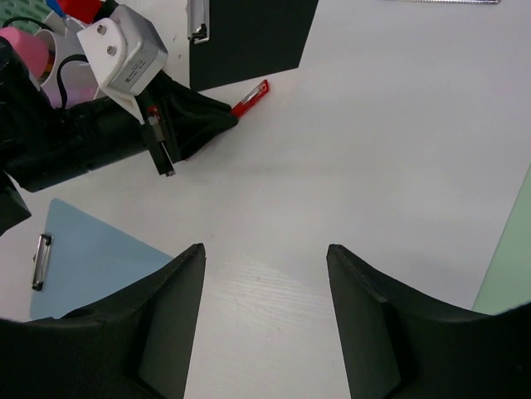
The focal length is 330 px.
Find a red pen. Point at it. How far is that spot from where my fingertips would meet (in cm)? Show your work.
Where the fingertips would meet: at (265, 253), depth ≈ 14.9 cm
Red pen: at (260, 91), depth ≈ 35.2 cm
Ahead = object depth - fingertip depth = 35.2 - 14.9 = 20.3 cm
Right of the fingertips ≈ -0.7 cm
Down from the fingertips ≈ -14.3 cm
Total distance = √(ahead² + right² + down²) = √(20.3² + (-0.7)² + (-14.3)²) = 24.8 cm
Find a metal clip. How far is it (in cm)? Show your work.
Position in the image: (41, 259)
Edge pixels: (36, 290), (46, 234)
Span in the image = √((46 - 36)² + (290 - 234)²) = 57 px
True span ≈ 9.6 cm
Distance = focal length × true span / span in the image = 330 × 9.6 / 57 = 55.6 cm
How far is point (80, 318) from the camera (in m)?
0.069
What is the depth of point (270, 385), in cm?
34.4
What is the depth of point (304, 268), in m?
0.331
